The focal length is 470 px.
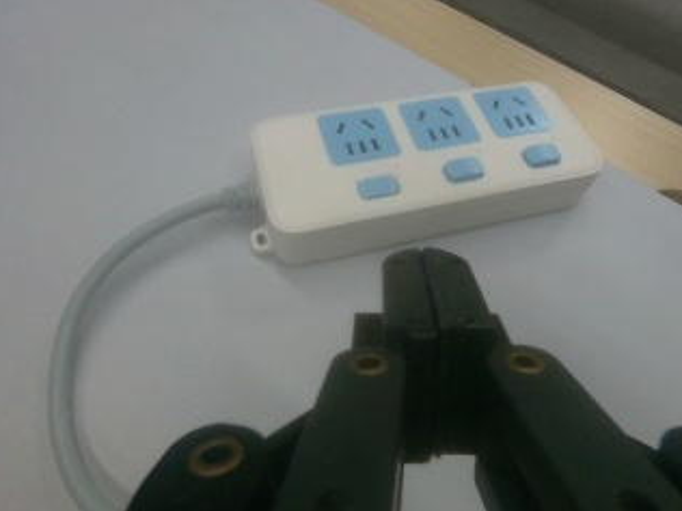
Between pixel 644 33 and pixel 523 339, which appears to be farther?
pixel 644 33

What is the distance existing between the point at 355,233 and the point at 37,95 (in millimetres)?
210

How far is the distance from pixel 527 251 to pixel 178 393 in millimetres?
174

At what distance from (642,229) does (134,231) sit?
25.3 centimetres

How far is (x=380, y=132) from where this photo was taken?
9.04 inches

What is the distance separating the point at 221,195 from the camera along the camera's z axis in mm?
222

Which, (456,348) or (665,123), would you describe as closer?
(456,348)

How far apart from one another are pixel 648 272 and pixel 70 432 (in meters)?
0.27

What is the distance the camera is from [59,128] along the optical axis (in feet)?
0.88

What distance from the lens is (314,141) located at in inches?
8.90

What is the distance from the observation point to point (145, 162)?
0.843 ft

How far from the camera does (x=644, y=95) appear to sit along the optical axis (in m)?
1.39

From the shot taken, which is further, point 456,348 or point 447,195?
point 447,195

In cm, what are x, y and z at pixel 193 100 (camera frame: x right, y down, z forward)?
(-8.6, -9.2, 28.3)

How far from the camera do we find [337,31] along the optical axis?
32.3 centimetres

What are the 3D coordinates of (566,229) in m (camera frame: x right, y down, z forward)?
(0.119, -0.014, 0.238)

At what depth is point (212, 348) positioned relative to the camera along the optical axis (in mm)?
203
